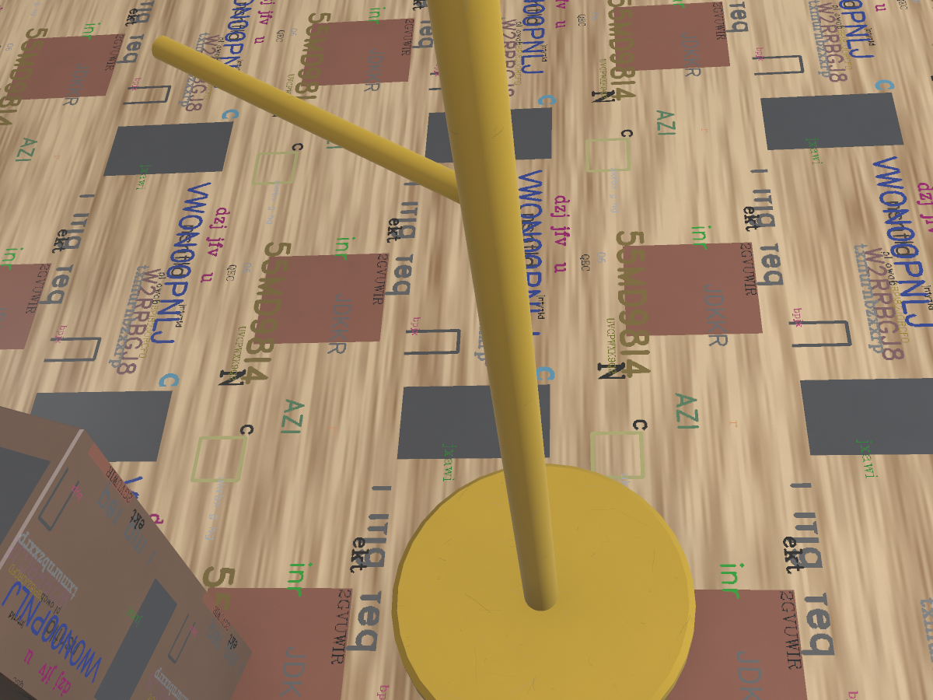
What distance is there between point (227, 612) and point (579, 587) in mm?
164

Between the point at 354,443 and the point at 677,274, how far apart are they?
7.70 inches

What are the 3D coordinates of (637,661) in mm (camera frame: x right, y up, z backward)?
(72, -132, -480)

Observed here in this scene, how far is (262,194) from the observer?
0.676 meters

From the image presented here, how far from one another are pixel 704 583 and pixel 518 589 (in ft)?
0.277

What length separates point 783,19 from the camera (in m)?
0.714

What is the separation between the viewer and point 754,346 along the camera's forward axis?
1.901ft

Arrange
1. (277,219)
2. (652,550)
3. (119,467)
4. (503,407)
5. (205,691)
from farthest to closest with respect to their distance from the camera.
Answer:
(277,219)
(119,467)
(652,550)
(205,691)
(503,407)

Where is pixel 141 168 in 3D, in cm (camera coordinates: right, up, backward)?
(-20.0, 11.2, -69.9)

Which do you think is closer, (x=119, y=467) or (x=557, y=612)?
(x=557, y=612)

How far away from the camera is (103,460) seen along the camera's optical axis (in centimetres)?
36.5

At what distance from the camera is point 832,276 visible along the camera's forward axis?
1.966ft

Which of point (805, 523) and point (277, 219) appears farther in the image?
point (277, 219)

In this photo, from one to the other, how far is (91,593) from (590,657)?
214mm

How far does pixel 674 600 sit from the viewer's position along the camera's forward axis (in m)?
0.494

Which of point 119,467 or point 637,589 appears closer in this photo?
point 637,589

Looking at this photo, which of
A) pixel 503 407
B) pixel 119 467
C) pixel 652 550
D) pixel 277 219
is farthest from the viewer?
pixel 277 219

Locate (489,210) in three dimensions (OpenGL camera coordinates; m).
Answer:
(0.006, 0.034, -0.280)

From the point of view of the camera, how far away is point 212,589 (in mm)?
535

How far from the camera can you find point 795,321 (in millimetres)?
585

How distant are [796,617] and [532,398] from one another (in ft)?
0.700

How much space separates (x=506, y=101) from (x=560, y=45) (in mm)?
489

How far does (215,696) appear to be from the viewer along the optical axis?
48.7cm
